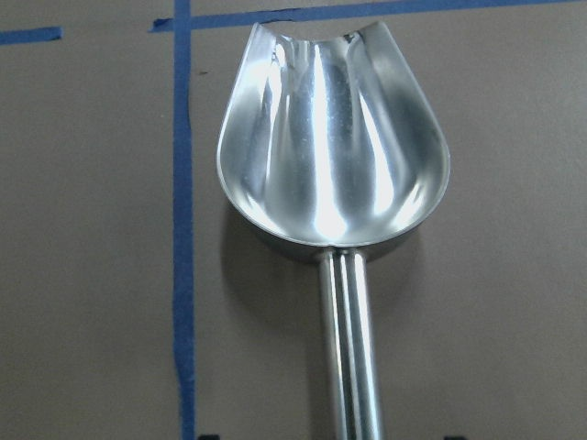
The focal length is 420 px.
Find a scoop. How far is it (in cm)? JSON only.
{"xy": [333, 158], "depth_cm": 21.0}
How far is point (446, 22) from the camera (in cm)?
25.9
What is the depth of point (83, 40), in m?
0.25
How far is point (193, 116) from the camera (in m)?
0.23
